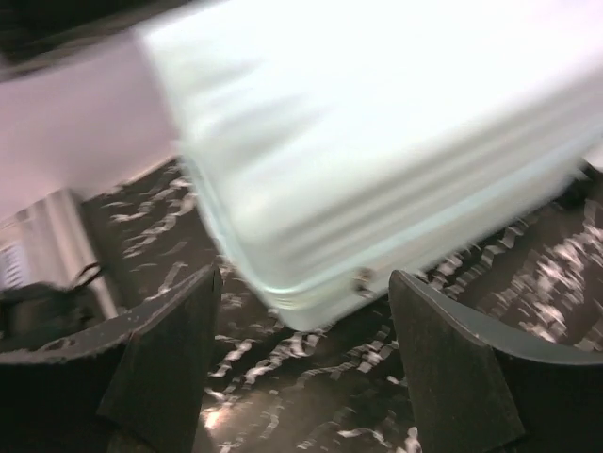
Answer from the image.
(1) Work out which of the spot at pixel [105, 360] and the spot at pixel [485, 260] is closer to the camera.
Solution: the spot at pixel [105, 360]
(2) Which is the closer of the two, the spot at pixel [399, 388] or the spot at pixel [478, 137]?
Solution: the spot at pixel [478, 137]
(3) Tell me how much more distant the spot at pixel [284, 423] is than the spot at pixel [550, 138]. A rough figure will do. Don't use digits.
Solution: eight centimetres
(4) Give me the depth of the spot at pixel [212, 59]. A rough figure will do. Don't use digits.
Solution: thirty-two centimetres
